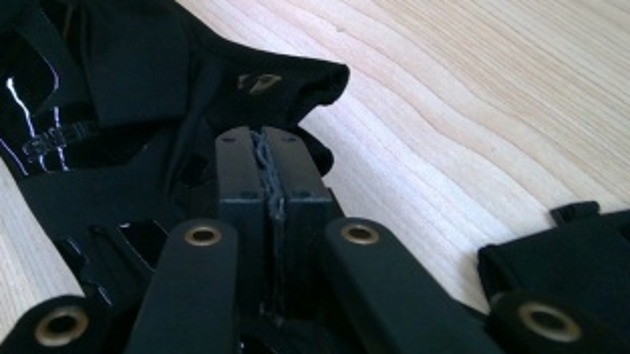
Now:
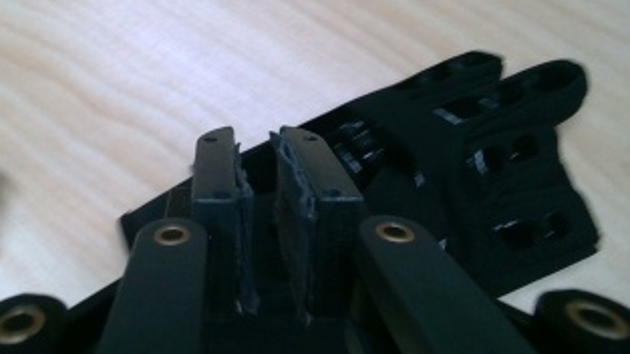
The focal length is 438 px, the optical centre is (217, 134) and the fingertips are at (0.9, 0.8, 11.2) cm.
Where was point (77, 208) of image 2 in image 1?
[416, 224]
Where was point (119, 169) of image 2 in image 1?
[464, 195]
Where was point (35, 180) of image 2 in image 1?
[373, 185]
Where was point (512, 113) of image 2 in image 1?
out of view
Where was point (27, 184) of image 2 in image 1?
[364, 187]
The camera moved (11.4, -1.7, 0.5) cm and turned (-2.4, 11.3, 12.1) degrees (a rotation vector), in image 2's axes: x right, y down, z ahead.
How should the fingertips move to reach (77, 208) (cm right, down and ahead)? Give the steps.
Same point in image 1: (416, 224)
Lens distortion: small
Without the rotation = (416, 224) rotated by (2.4, -11.3, -12.1) degrees = (330, 168)
Shift in x = 330 − 77 = 253 px
Pixels from centre = 330 − 217 = 113 px
Depth = (focal length × move right − pixels from centre × move ahead) / shift = (438 × 11.4 − 113 × 0.5) / 253 = (4993.2 − 56.5) / 253 = 4936.7 / 253 = 19.5 cm
Right of the camera = (x − centre x) × depth / focal length = (77 − 217) × 19.5 / 438 = -6.2 cm
Down from the camera = (y − centre y) × depth / focal length = (208 − 134) × 19.5 / 438 = 3.3 cm
Offset = (right, down, depth) − fingertips = (-6.2, 3.3, 19.5) − (0.9, 0.8, 11.2) = (-7.1, 2.5, 8.3) cm
Would the fingertips close on that exact spot? no
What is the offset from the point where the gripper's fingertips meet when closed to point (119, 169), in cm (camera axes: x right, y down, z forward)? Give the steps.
Same point in image 1: (464, 195)
Lens distortion: small
Without the rotation = (464, 195) rotated by (2.4, -11.3, -12.1) degrees = (365, 132)
Shift in x = 365 − 119 = 246 px
Pixels from centre = 365 − 217 = 148 px
Depth = (focal length × move right − pixels from centre × move ahead) / shift = (438 × 11.4 − 148 × 0.5) / 246 = (4993.2 − 74) / 246 = 4919.2 / 246 = 20.0 cm
Right of the camera = (x − centre x) × depth / focal length = (119 − 217) × 20.0 / 438 = -4.5 cm
Down from the camera = (y − centre y) × depth / focal length = (169 − 134) × 20.0 / 438 = 1.6 cm
Offset = (right, down, depth) − fingertips = (-4.5, 1.6, 20.0) − (0.9, 0.8, 11.2) = (-5.4, 0.8, 8.8) cm
Would the fingertips close on that exact spot? no
